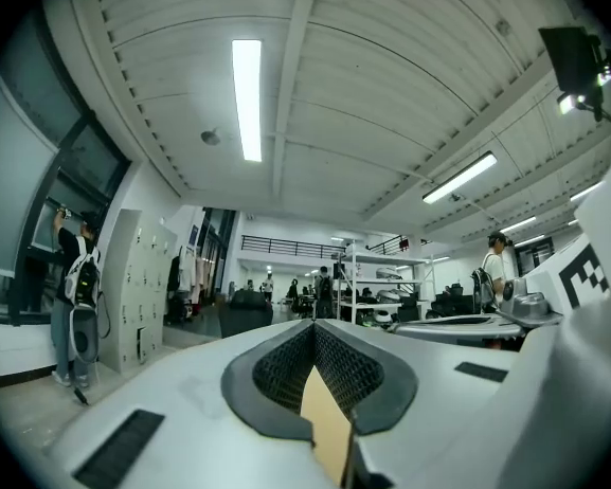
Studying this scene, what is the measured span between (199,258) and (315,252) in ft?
10.574

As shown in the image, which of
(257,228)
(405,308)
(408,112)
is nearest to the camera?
(408,112)

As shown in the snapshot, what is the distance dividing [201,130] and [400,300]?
396.9 centimetres

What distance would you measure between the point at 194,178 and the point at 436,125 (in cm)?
357.1

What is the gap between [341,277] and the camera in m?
2.913

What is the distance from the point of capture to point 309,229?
5053 mm

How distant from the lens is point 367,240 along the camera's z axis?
17.169 ft

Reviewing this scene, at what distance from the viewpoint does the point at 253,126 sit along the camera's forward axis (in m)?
1.165

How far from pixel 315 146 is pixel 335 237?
353.3cm

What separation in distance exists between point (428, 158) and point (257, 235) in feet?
14.739

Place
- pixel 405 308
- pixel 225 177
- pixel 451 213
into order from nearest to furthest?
pixel 405 308 → pixel 225 177 → pixel 451 213

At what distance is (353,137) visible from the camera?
156.2 centimetres

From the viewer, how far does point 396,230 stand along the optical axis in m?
3.387

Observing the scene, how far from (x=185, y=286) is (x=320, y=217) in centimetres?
290.4

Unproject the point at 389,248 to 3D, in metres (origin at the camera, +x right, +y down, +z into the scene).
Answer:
(3.024, 0.142, 5.387)

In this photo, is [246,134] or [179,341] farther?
[179,341]

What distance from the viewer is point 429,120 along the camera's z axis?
1138mm

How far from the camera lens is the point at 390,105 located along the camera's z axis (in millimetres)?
1118

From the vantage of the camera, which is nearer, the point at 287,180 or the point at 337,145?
the point at 337,145

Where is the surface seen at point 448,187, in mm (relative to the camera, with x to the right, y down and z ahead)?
(1867, -740, 1598)

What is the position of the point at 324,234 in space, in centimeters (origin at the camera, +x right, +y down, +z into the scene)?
(60.2, -31.8, 501.2)

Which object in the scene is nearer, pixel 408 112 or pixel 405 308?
pixel 408 112

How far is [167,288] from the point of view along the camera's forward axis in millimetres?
2314
